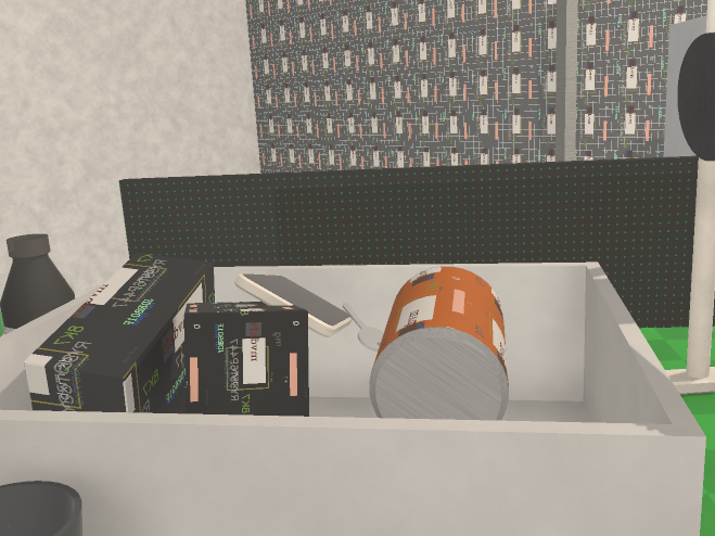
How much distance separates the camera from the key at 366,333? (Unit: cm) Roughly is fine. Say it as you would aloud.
Fifty-five centimetres.

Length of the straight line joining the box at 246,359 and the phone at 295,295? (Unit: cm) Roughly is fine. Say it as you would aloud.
Twelve centimetres.

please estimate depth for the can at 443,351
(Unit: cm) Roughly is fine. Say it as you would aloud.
Thirty-seven centimetres.

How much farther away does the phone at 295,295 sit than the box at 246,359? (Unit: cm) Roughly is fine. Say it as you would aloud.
Eleven centimetres.

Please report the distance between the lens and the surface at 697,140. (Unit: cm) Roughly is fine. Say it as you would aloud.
Fifty-one centimetres.

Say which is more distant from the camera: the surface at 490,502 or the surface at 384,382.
The surface at 384,382.

